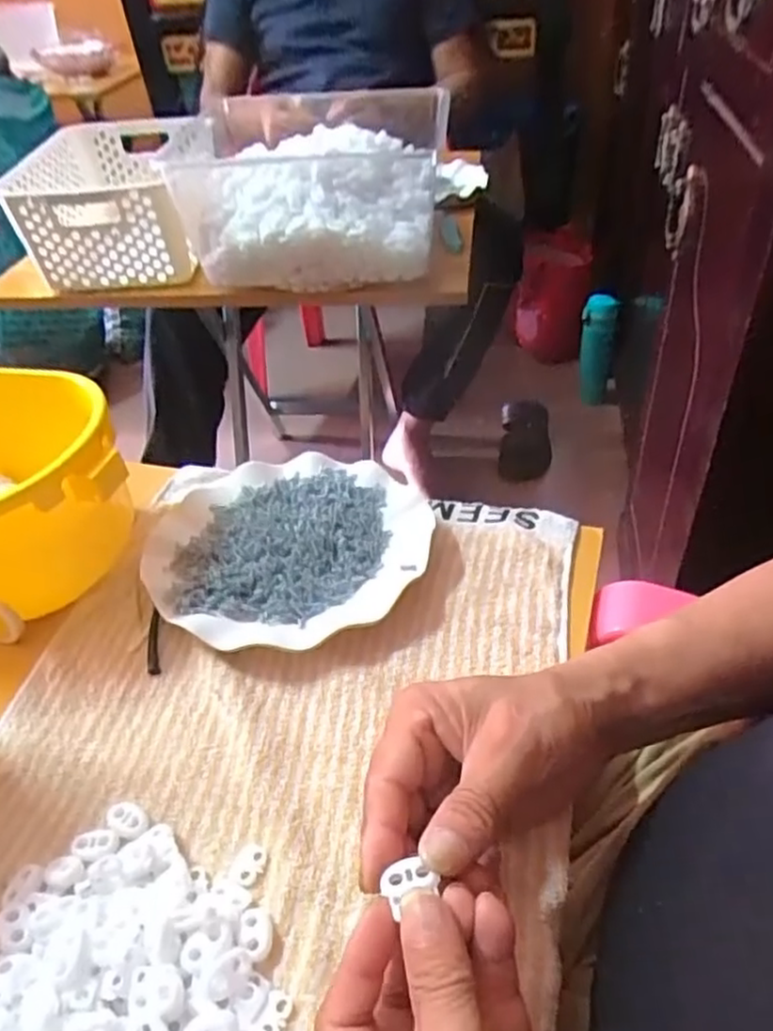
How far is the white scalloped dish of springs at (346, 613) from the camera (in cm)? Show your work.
Edge pixels: (141, 552), (429, 552)
True size ≈ 19.7 cm
Size in pixels = 429 - 141 = 288 px
Focal length ≈ 690 px
Depth = focal length × true size / size in pixels = 690 × 19.7 / 288 = 47.2 cm
